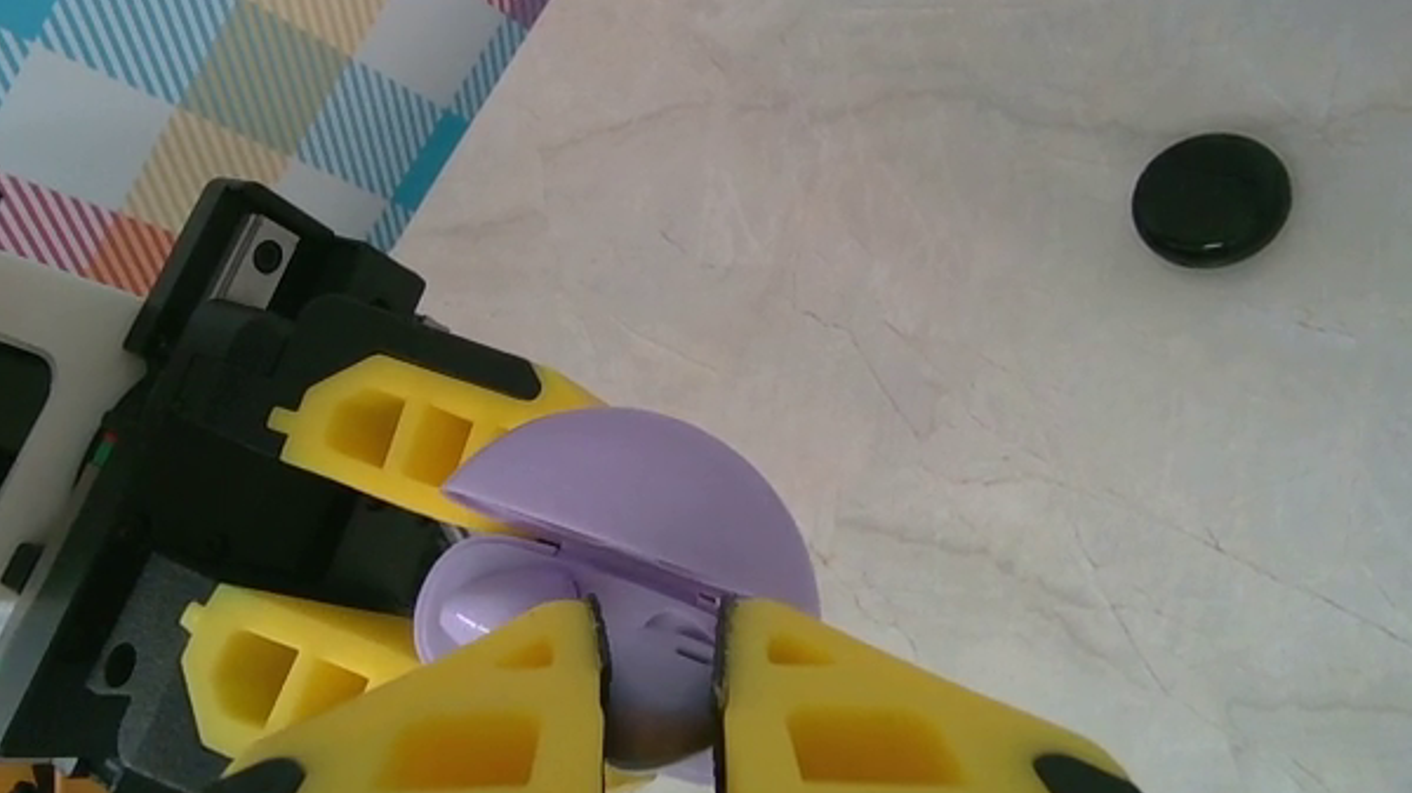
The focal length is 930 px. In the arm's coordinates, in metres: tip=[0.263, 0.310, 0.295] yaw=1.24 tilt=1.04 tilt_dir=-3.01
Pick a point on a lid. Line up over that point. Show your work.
Lid: at (636, 483)
Spot straight below the gripper: (1192, 696)
Offset right in the picture ≈ -0.006 m
Offset up in the picture ≈ 0.019 m
Picture right, in the arm's axes = (cos(yaw), sin(yaw)) = (cos(1.24), sin(1.24)) = (0.325, 0.946)
Picture up, in the arm's axes = (-sin(yaw), cos(yaw)) = (-0.946, 0.325)
Move = offset right × picture right + offset up × picture up = -0.006 × (0.325, 0.946) + 0.019 × (-0.946, 0.325) = (-0.020, 0.000) m
Goal = tip + move = (0.263, 0.310) + (-0.020, 0.000) = (0.243, 0.310) m
Length of the move = √((-0.020)² + 0.000²) = 0.02000 m
Already lined up (within 0.02 m)? 0.02000 ≥ 0.02, so no
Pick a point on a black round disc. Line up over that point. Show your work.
Black round disc: at (1210, 201)
Spot straight below the gripper: (1192, 696)
Offset right in the picture ≈ 0.046 m
Offset up in the picture ≈ 0.159 m
Picture right, in the arm's axes = (cos(yaw), sin(yaw)) = (cos(1.24), sin(1.24)) = (0.325, 0.946)
Picture up, in the arm's axes = (-sin(yaw), cos(yaw)) = (-0.946, 0.325)
Move = offset right × picture right + offset up × picture up = 0.046 × (0.325, 0.946) + 0.159 × (-0.946, 0.325) = (-0.135, 0.095) m
Goal = tip + move = (0.263, 0.310) + (-0.135, 0.095) = (0.128, 0.405) m
Length of the move = √((-0.135)² + 0.095²) = 0.165 m
Already lined up (within 0.02 m)? 0.165 ≥ 0.02, so no
